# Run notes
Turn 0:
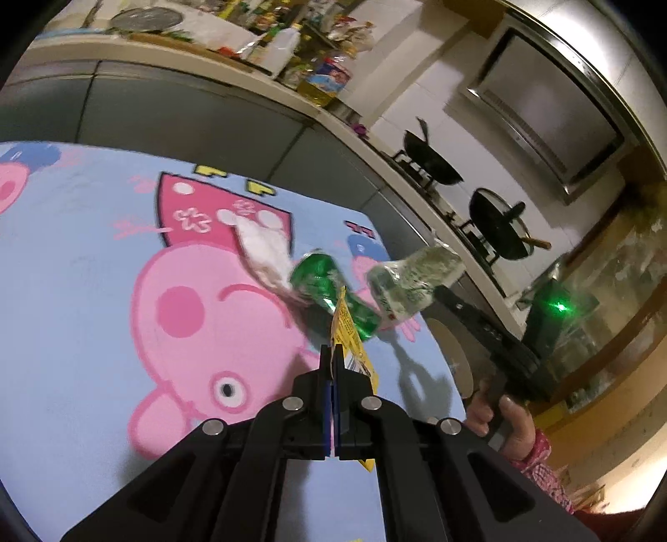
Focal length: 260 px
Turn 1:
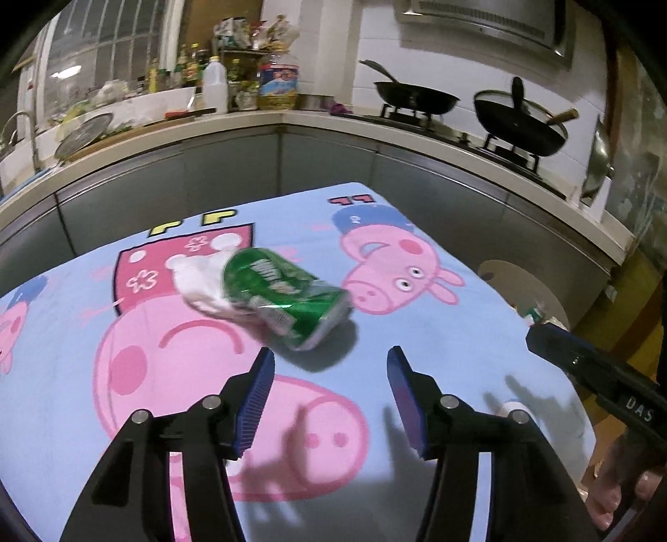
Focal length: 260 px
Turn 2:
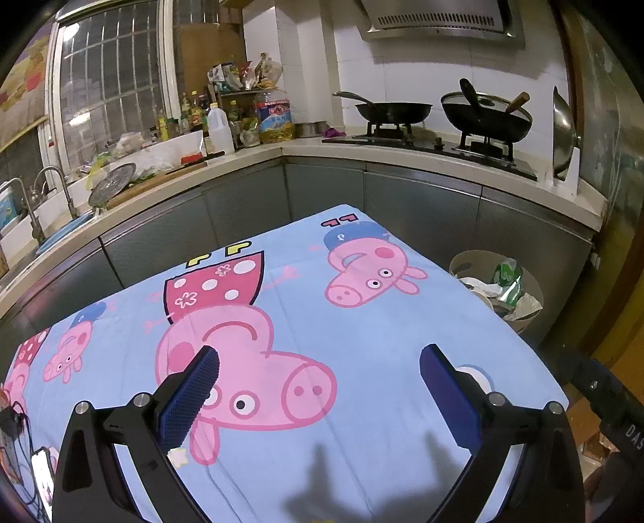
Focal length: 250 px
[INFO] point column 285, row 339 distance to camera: 11.7 inches
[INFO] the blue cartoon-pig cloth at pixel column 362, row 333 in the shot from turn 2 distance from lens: 11.6 inches
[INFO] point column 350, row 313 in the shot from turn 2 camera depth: 12.7 inches
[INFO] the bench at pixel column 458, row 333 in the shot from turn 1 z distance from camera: 9.4 inches
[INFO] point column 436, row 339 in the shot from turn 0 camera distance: 24.1 inches
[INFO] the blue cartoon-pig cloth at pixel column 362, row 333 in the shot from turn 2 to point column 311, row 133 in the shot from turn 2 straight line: 44.7 inches
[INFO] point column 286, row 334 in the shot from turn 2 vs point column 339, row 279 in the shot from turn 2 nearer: Point column 286, row 334 in the shot from turn 2
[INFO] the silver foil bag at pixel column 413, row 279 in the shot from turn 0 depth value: 11.2 inches
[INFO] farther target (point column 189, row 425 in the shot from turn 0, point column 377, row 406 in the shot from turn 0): Point column 189, row 425 in the shot from turn 0
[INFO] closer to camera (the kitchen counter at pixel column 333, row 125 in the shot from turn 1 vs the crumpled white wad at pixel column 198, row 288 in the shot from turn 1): The crumpled white wad
